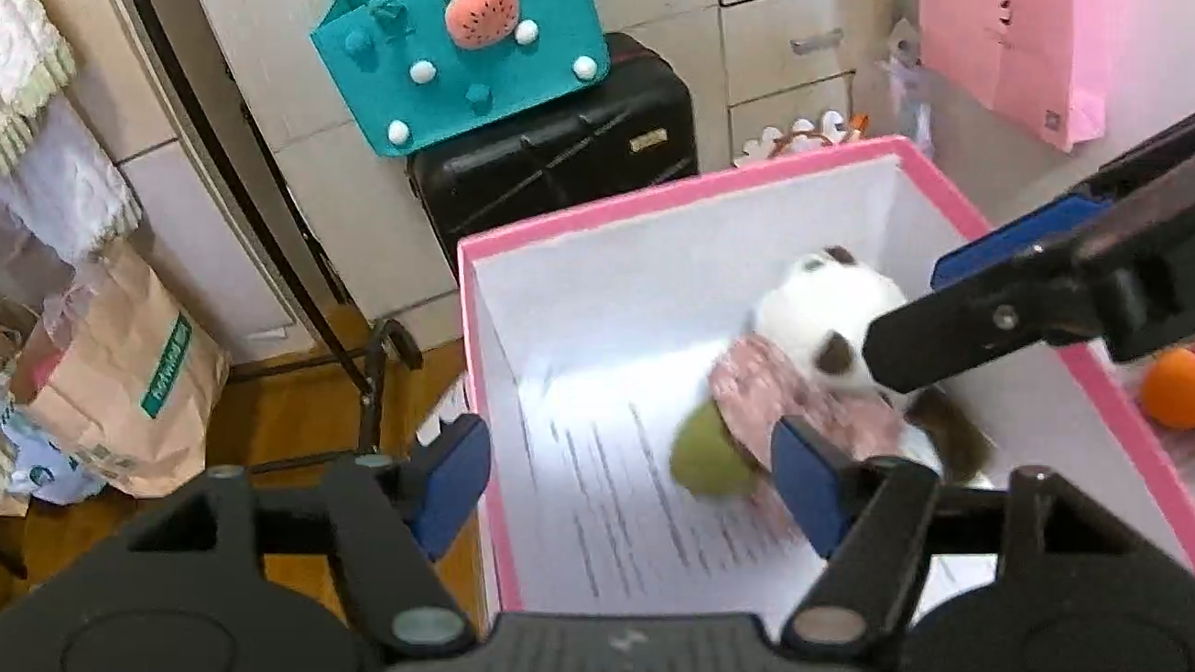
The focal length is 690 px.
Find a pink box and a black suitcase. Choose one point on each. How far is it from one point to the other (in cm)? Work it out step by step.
Pink box: pixel (600, 215), depth ≈ 27.9 cm
Black suitcase: pixel (562, 160), depth ≈ 80.5 cm
Offset across the image ≈ 12.5 cm
Depth offset = 80.5 − 27.9 = 52.6 cm
Distance = √(offset across the image² + depth offset²) = √(12.5² + 52.6²) = 54.1 cm
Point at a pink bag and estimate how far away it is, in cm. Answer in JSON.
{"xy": [1011, 14], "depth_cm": 72.2}
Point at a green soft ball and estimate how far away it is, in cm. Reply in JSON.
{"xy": [703, 458], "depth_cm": 28.1}
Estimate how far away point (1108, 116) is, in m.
0.688
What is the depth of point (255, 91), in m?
0.825
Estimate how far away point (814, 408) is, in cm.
24.6
